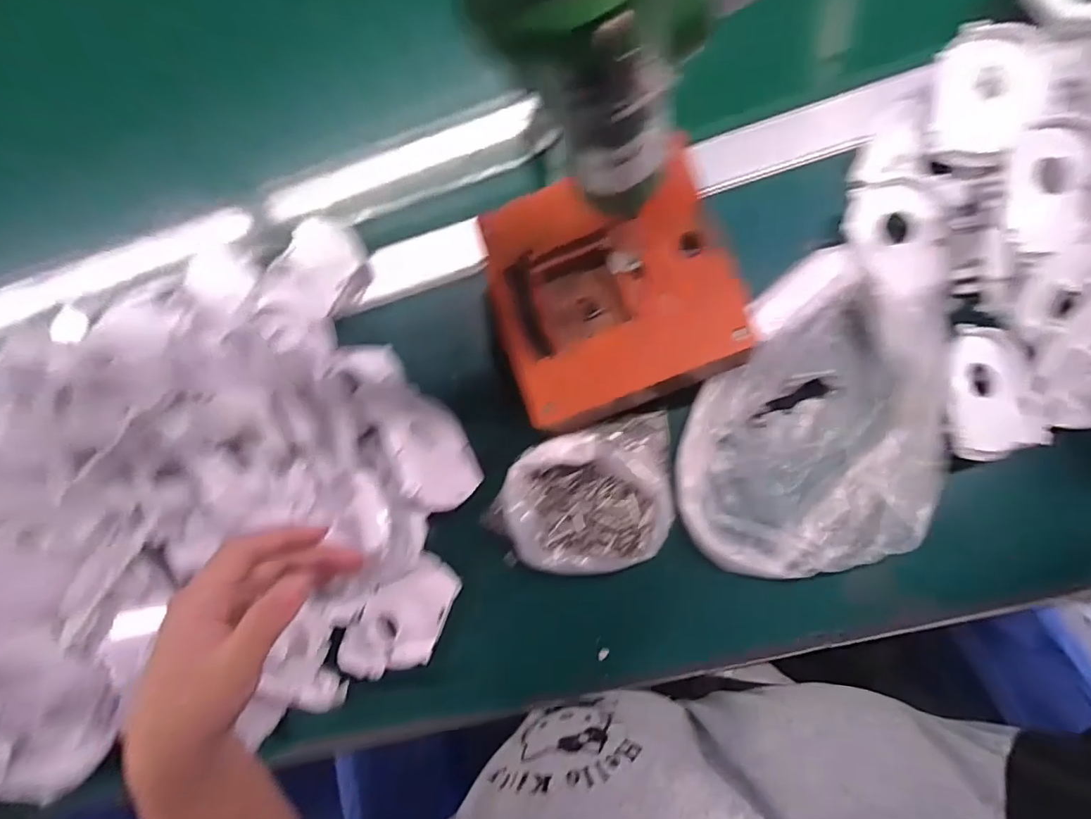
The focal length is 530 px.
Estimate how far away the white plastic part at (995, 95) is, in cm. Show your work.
Edges: (987, 24), (987, 165)
Actual span ≈ 9.4 cm
Apparent span = 165 - 24 = 141 px
Distance = focal length * actual span / apparent span = 530 * 9.4 / 141 = 35.3 cm
